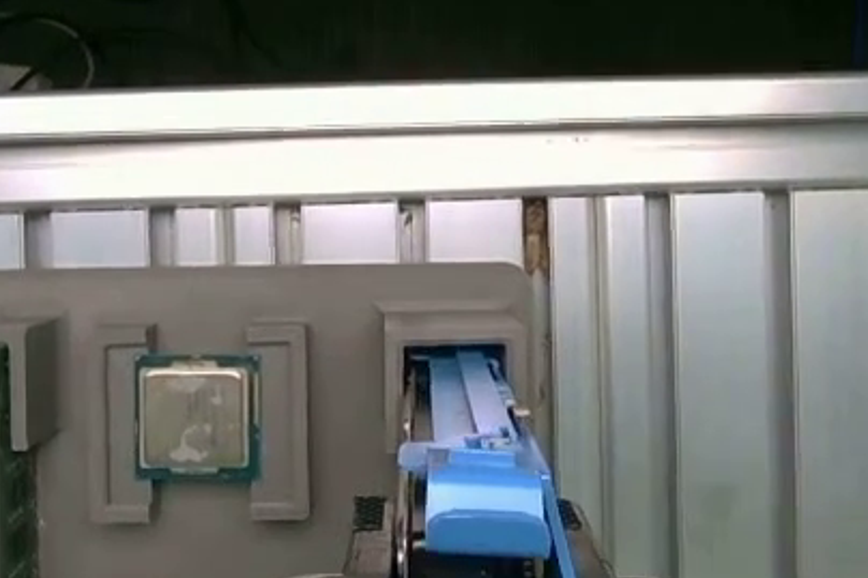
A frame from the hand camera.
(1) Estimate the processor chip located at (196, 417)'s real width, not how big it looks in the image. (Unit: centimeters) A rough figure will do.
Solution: That'd be about 4 centimeters.
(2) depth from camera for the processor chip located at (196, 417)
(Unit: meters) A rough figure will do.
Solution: It's roughly 0.25 meters from the lens.
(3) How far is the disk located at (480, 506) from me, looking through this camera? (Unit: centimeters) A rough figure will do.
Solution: 13 centimeters or so.
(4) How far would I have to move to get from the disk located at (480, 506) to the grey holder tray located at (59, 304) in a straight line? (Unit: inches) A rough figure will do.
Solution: roughly 7 inches
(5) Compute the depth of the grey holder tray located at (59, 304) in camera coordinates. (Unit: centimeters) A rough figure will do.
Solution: Looks like 26 centimeters.
